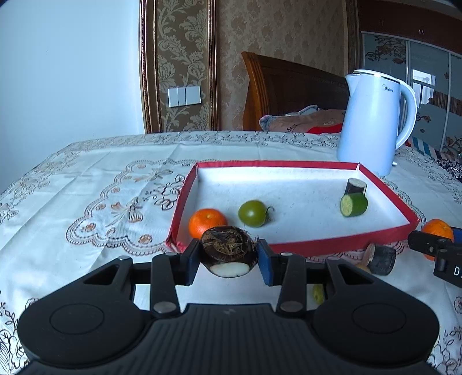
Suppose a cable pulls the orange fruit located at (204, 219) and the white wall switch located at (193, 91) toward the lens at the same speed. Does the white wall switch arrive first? No.
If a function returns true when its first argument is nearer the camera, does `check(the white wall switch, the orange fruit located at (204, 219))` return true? No.
